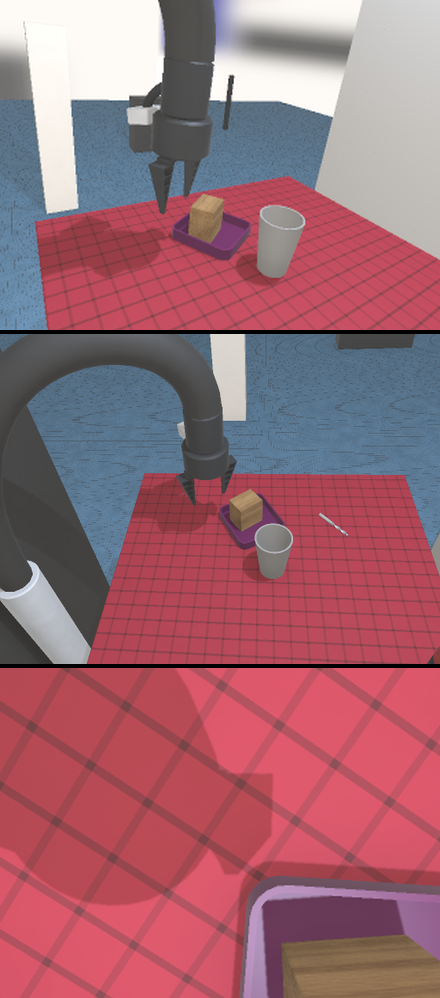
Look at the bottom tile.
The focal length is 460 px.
What's the straight distance from the point at <400, 796> over to the tray located at <325, 918>? Use a full sentence.
=> The actual distance between the point at <400, 796> and the tray located at <325, 918> is close to 6.2cm.
The point at <215, 948> from the point at <367, 791>, distance? Use a full sentence.
=> The distance of the point at <215, 948> from the point at <367, 791> is about 9.7cm.
What depth does the camera see the tray located at <325, 918> at? Use a full sentence.
=> The camera is separated from the tray located at <325, 918> by 20.5cm.
